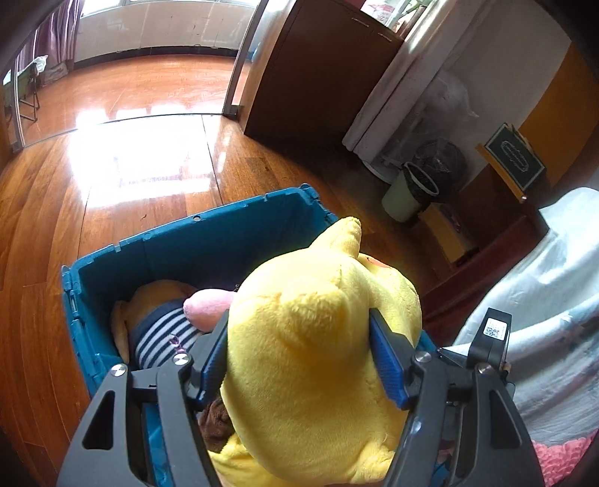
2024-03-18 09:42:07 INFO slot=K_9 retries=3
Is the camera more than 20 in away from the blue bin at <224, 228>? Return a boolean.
false

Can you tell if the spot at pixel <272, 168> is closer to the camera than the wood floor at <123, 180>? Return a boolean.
false

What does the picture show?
A gripper holds a yellow plush toy over a blue bin containing other soft toys, in a room with a shiny wood floor.

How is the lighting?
Daylight from the window area leaves bright glare on the floor, while the right side of the room is dimmer.

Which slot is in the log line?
The slot in the log line is K_9.

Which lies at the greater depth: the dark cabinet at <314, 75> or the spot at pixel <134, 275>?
the dark cabinet at <314, 75>

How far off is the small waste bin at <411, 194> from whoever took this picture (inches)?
36.0 in

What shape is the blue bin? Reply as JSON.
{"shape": "rectangular"}

